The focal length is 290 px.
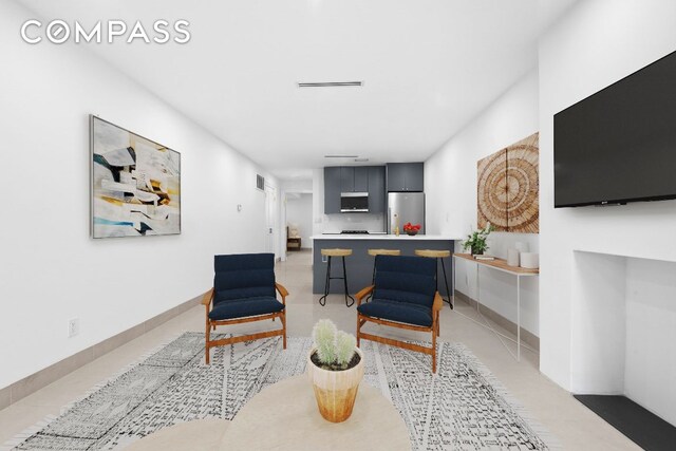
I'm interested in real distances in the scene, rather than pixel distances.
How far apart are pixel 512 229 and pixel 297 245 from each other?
1014 centimetres

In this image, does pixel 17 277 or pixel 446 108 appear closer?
pixel 17 277

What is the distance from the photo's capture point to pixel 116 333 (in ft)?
9.48

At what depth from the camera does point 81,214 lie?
2.54m

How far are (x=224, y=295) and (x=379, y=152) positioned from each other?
442 cm

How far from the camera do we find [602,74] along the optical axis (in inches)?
74.2

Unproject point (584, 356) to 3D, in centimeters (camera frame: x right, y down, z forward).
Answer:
(181, 96, 212)

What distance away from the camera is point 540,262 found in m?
2.46

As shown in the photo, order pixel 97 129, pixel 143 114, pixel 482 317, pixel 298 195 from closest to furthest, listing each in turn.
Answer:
pixel 97 129, pixel 143 114, pixel 482 317, pixel 298 195

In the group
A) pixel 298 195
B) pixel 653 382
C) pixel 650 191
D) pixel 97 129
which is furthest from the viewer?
pixel 298 195

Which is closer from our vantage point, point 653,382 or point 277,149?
point 653,382

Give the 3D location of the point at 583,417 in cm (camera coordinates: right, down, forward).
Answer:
(160, 125, 188)

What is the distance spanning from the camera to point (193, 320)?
3.71 m

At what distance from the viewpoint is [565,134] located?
2098 mm

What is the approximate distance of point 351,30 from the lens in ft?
7.70

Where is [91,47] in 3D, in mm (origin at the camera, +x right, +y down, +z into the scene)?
(-2214, -1603, 2594)

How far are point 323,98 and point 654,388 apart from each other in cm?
384

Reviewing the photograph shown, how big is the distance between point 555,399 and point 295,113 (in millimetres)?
4052

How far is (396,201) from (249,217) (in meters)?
3.47

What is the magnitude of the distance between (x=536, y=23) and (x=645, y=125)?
1.28m

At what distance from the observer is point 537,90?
286 centimetres

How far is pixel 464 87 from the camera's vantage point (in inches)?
130

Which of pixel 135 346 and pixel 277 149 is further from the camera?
pixel 277 149
